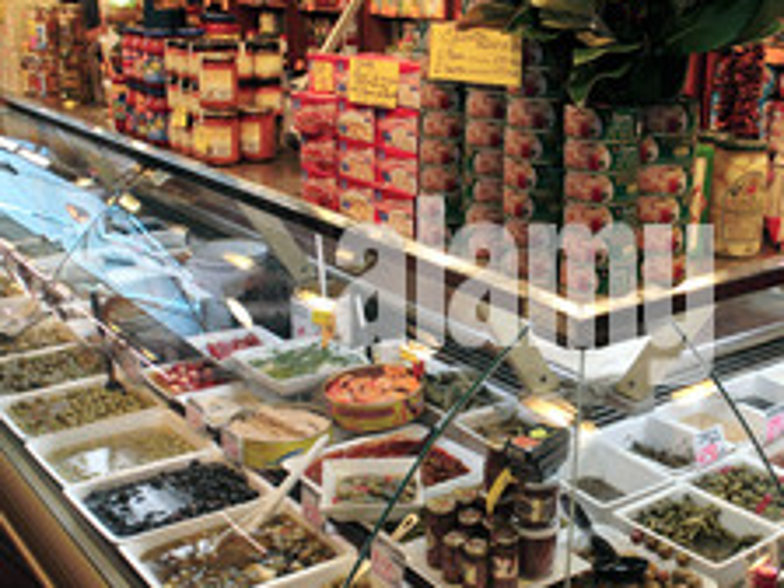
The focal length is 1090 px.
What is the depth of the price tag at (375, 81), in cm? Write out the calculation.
Edges: (373, 53), (373, 108)
Actual size ≈ 10.4 cm
Size in pixels = 108 − 53 = 55 px
Depth = focal length × actual size / size in pixels = 1090 × 10.4 / 55 = 206.1 cm
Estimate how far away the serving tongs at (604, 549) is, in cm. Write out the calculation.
Edges: (568, 507), (644, 577)
Actual size ≈ 20.1 cm
Size in pixels = √((644 − 568)² + (577 − 507)²) = 103 px
Depth = focal length × actual size / size in pixels = 1090 × 20.1 / 103 = 212.7 cm
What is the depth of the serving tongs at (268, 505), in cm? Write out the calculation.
Edges: (324, 434), (226, 551)
Actual size ≈ 36.3 cm
Size in pixels = √((324 − 226)² + (551 − 434)²) = 153 px
Depth = focal length × actual size / size in pixels = 1090 × 36.3 / 153 = 258.6 cm
